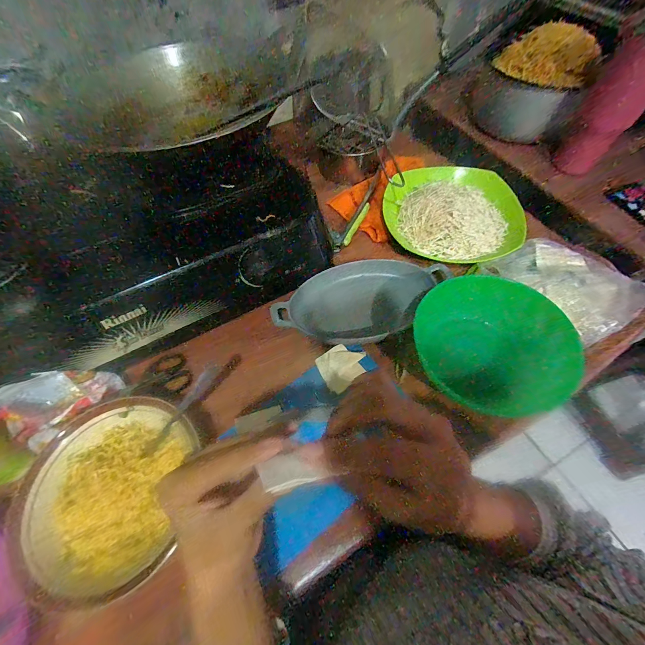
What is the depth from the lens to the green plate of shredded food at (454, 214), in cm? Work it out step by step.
Edges: (383, 214), (525, 214)
Actual size across the view: about 23.9 cm
Size in pixels = 525 - 383 = 142 px
Focal length: about 310 px
Depth = focal length * actual size / size in pixels = 310 * 23.9 / 142 = 52.2 cm
